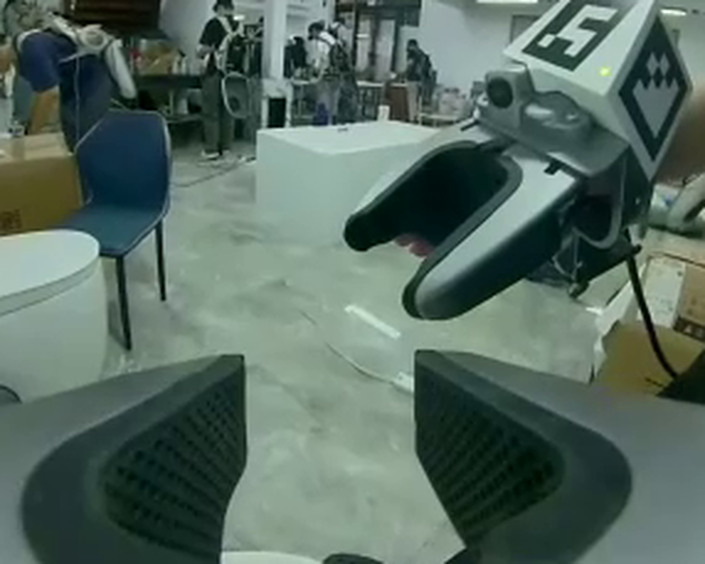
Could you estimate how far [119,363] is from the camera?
4.073 ft

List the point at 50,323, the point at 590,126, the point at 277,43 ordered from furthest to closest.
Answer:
the point at 277,43, the point at 50,323, the point at 590,126

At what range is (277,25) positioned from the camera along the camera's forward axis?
3614mm

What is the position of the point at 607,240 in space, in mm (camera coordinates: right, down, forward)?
(130, -15, 173)

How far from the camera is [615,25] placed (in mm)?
128

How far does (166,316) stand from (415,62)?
4.014 metres

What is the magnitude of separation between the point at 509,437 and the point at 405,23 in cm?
506.6

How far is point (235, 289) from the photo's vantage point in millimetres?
1710

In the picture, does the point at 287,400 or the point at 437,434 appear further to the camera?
the point at 287,400

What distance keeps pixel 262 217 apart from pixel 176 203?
0.658 meters

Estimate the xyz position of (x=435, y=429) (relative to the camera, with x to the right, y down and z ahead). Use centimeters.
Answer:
(2.2, 4.1, 10.3)

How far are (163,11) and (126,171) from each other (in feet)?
13.166

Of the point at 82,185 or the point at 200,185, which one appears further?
the point at 200,185

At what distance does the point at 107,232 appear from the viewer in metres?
1.177

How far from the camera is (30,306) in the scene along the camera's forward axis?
80.5 centimetres

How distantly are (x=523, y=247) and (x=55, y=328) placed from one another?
1168 millimetres

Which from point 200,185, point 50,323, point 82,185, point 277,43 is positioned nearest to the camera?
point 50,323

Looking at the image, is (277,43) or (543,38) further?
(277,43)

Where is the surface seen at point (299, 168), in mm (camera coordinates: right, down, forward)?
(-305, -641, 2055)

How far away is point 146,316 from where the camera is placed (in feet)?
4.814

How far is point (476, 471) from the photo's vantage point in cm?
8.9

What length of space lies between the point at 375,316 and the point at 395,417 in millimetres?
523

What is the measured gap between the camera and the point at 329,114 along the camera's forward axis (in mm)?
3974
